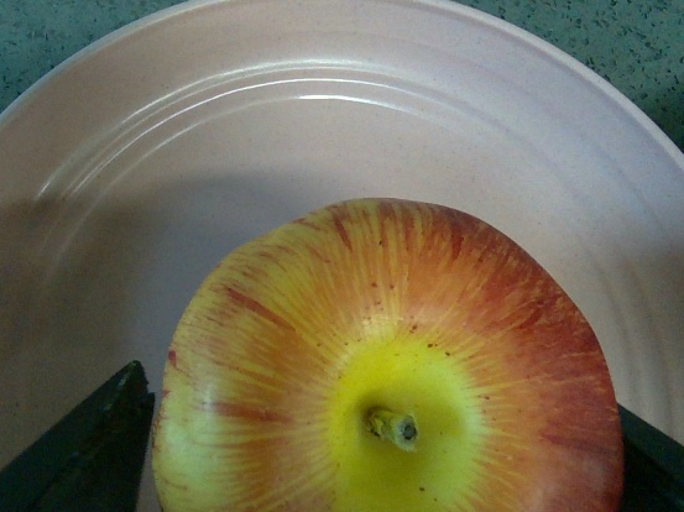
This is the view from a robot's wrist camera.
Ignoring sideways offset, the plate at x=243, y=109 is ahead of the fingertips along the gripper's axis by 2.7 inches.
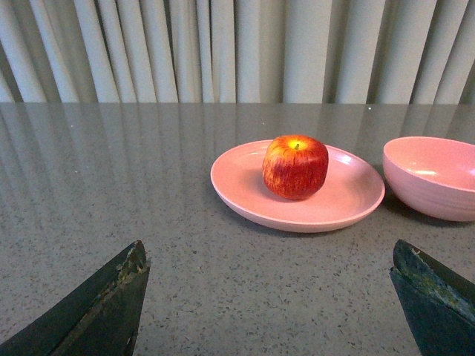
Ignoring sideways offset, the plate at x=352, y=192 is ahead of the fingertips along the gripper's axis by 8.4 inches.
